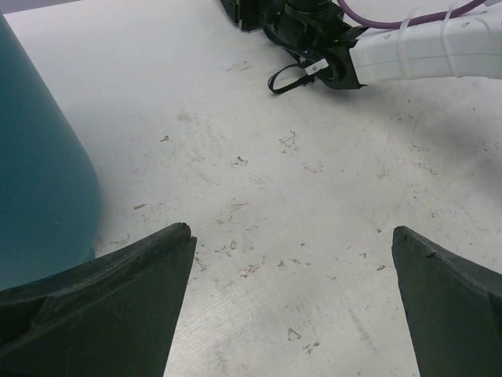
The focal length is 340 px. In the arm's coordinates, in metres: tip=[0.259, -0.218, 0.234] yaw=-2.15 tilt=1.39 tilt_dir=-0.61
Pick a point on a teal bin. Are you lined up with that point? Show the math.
Teal bin: pixel (34, 184)
Spot straight below the gripper: (260, 314)
Error right in the image ≈ -0.159 m
Error up in the image ≈ 0.051 m
Image right, in the arm's axes = (cos(yaw), sin(yaw)) = (cos(-2.15), sin(-2.15)) = (-0.547, -0.837)
Image up, in the arm's axes = (-sin(yaw), cos(yaw)) = (0.837, -0.547)
Move = error right × image right + error up × image up = -0.159 × (-0.547, -0.837) + 0.051 × (0.837, -0.547) = (0.130, 0.105) m
Goal = tip + move = (0.259, -0.218) + (0.130, 0.105) = (0.389, -0.113) m
Length of the move = √(0.130² + 0.105²) = 0.167 m
Lined up (within 0.02 m)? 0.167 ≥ 0.02, so no
